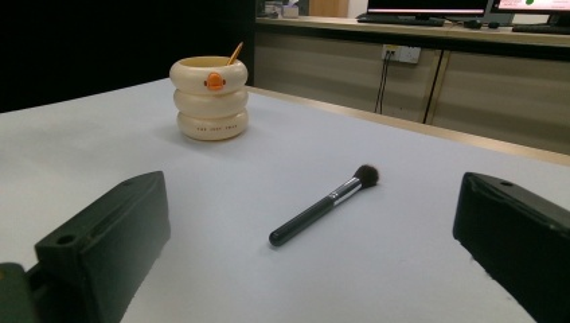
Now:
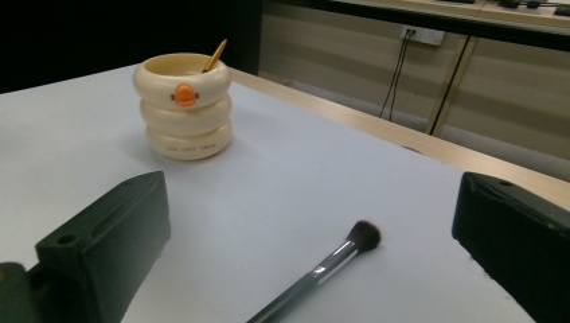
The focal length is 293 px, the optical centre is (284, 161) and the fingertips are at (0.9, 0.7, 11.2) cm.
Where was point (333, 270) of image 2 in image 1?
[344, 196]
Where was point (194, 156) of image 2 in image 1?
[219, 136]
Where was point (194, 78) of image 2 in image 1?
[220, 70]
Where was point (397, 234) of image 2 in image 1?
[393, 178]
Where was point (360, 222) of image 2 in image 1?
[364, 166]
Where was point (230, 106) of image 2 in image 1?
[246, 97]
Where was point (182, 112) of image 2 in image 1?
[211, 97]
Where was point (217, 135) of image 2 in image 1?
[237, 119]
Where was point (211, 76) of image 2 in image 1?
[233, 68]
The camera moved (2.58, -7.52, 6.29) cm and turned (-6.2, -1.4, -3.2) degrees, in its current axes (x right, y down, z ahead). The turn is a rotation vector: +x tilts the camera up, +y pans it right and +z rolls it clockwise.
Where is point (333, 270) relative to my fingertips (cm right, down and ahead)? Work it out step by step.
In image 1: (344, 196)
Lens distortion: small
Without the rotation = (344, 196) rotated by (6.2, 1.4, 3.2) degrees = (350, 168)
Disparity in y = 168 − 270 = -102 px
Pixels from centre = 168 − 161 = 7 px
Depth = (focal length × move down − pixels from centre × move ahead) ÷ disparity = (293 × (-7.52) − 7 × 6.29) ÷ (-102) = (-2203.36 − 44.03) ÷ (-102) = -2247.39 ÷ (-102) = 22.0 cm
Right of the camera = (x − centre x) × depth ÷ focal length = (333 − 284) × 22.0 ÷ 293 = 3.7 cm
Down from the camera = (y − centre y) × depth ÷ focal length = (270 − 161) × 22.0 ÷ 293 = 8.2 cm
From the fingertips = (right, down, depth) − fingertips = (3.7, 8.2, 22.0) − (0.9, 0.7, 11.2) = (2.8, 7.5, 10.8) cm
Between the fingers? no
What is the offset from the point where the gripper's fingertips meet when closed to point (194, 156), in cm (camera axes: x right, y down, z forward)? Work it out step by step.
In image 1: (219, 136)
Lens distortion: small
Without the rotation = (219, 136) rotated by (6.2, 1.4, 3.2) degrees = (228, 100)
Disparity in y = 100 − 156 = -56 px
Pixels from centre = 100 − 161 = -61 px
Depth = (focal length × move down − pixels from centre × move ahead) ÷ disparity = (293 × (-7.52) − (-61) × 6.29) ÷ (-56) = (-2203.36 − (-383.69)) ÷ (-56) = -1819.67 ÷ (-56) = 32.5 cm
Right of the camera = (x − centre x) × depth ÷ focal length = (194 − 284) × 32.5 ÷ 293 = -10.0 cm
Down from the camera = (y − centre y) × depth ÷ focal length = (156 − 161) × 32.5 ÷ 293 = -0.6 cm
From the fingertips = (right, down, depth) − fingertips = (-10.0, -0.6, 32.5) − (0.9, 0.7, 11.2) = (-10.9, -1.3, 21.3) cm
Between the fingers? no
